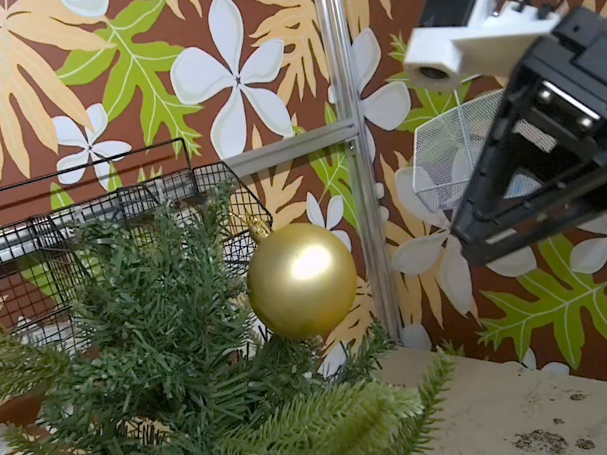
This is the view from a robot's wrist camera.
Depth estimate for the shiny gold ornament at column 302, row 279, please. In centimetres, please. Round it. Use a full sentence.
Along the camera's viewing axis, the shiny gold ornament at column 302, row 279 is 24 centimetres out.

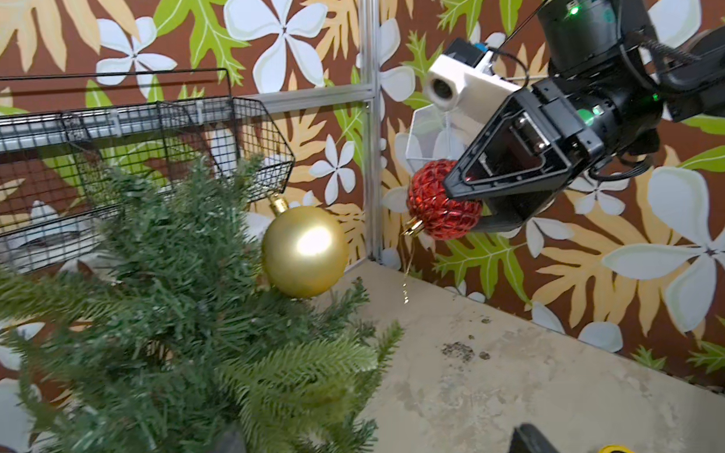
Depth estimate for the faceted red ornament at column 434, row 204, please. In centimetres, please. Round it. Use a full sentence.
Along the camera's viewing axis, the faceted red ornament at column 434, row 204 is 27 centimetres out.

